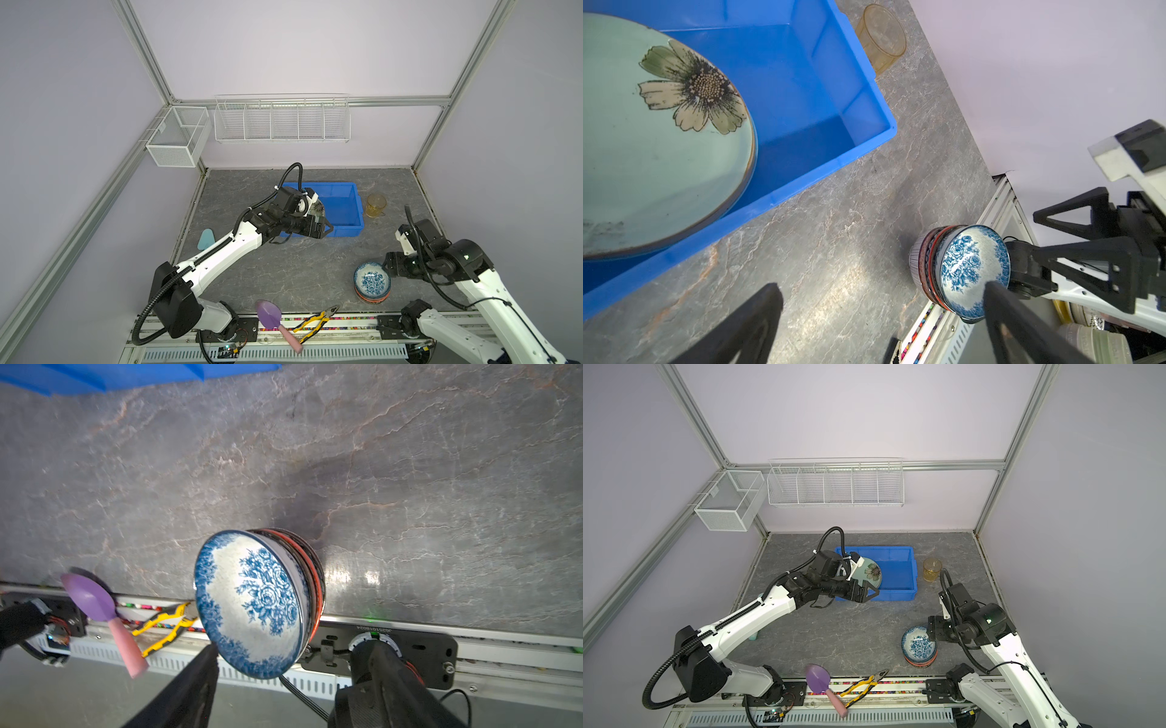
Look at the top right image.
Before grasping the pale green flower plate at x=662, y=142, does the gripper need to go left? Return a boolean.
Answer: True
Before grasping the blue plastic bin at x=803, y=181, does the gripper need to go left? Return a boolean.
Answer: True
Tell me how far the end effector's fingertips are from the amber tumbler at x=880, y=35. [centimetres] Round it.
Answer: That's about 34cm.
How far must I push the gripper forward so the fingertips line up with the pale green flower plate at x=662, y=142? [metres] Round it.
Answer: Around 0.13m forward.
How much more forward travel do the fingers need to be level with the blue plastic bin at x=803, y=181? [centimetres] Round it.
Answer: Close to 12cm.
